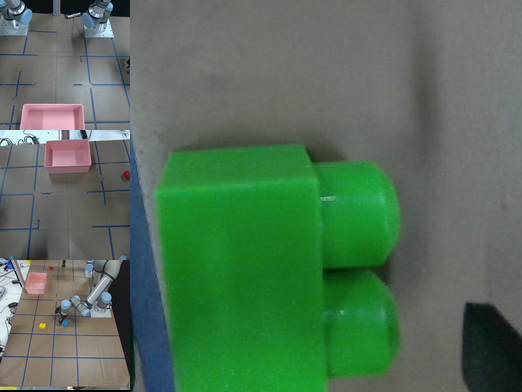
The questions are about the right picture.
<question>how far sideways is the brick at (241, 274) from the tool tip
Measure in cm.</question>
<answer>It comes to 1.5 cm to the left.</answer>
